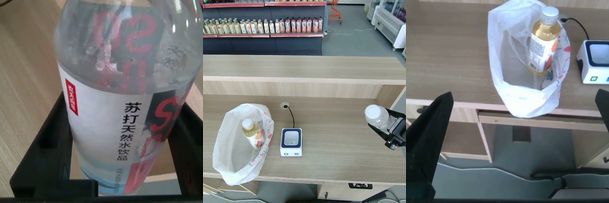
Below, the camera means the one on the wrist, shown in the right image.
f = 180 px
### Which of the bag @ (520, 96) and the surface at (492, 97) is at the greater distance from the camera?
Looks like the surface at (492, 97).

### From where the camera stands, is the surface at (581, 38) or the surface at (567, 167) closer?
The surface at (581, 38), I think.

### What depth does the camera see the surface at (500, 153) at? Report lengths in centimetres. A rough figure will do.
114 cm, roughly.

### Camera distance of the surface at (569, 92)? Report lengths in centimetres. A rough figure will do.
It's 52 cm away.

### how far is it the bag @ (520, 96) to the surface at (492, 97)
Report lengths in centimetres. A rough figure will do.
It comes to 11 cm.

